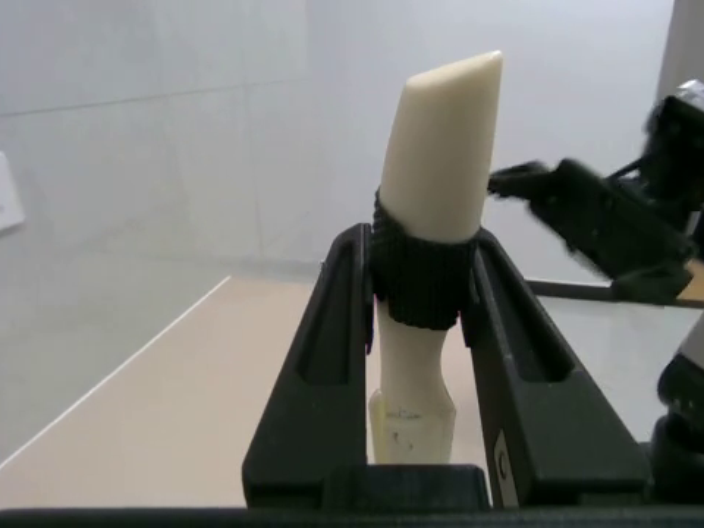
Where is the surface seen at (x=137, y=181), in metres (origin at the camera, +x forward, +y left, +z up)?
(0.872, 0.376, 0.145)

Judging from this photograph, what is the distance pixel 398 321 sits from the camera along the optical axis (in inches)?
4.44

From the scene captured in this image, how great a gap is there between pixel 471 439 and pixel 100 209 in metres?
0.67

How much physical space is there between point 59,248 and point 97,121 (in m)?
0.21

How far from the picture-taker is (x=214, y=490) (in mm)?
568

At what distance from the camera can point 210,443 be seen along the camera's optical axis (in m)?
0.64

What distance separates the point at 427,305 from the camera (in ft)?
0.36

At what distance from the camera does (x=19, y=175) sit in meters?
0.65

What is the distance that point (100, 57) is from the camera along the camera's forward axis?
77.5 centimetres

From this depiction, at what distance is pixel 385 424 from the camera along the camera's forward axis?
0.443 ft

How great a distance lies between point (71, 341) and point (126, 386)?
107 mm

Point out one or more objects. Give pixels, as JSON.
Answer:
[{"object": "knife", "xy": [436, 162]}]

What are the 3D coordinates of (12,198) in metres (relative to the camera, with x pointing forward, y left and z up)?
(0.640, 0.432, 0.083)

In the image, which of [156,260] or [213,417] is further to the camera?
[156,260]

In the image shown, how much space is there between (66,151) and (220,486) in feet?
1.70

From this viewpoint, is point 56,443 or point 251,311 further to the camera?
point 251,311

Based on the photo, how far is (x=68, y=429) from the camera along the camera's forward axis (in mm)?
675
